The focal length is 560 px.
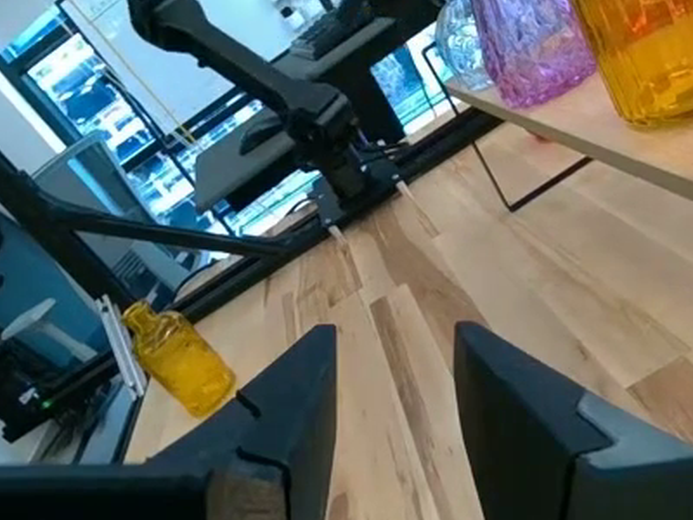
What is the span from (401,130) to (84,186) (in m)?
1.240

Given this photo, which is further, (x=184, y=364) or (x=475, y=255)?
(x=184, y=364)

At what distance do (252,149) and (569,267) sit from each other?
908mm

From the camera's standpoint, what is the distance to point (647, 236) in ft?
1.376

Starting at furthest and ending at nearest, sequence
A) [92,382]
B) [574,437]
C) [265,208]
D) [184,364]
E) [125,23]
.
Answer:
[125,23]
[265,208]
[92,382]
[184,364]
[574,437]

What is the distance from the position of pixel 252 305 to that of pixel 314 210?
0.180 meters

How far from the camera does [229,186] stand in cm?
112.3

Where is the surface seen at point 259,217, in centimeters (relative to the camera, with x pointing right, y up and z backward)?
(-17.9, 8.7, -115.3)

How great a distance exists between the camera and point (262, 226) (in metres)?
1.003

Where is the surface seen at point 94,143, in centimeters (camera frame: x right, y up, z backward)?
(-91.6, 42.5, -202.5)

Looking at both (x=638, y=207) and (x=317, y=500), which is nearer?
(x=317, y=500)

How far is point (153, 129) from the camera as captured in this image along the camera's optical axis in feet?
11.412

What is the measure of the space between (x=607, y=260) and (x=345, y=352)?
0.239 m

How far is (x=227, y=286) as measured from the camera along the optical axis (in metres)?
0.803

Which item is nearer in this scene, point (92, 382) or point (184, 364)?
point (184, 364)

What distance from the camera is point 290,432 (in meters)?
0.065

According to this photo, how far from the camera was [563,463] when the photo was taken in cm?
6.3

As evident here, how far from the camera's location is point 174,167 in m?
3.558

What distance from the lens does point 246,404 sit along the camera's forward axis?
0.235 ft

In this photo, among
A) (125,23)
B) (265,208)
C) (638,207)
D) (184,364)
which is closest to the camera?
(638,207)

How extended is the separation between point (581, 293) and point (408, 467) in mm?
177

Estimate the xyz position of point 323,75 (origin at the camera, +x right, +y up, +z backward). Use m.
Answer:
(-0.046, 0.364, -1.101)

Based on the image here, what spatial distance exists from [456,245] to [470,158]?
0.626 ft
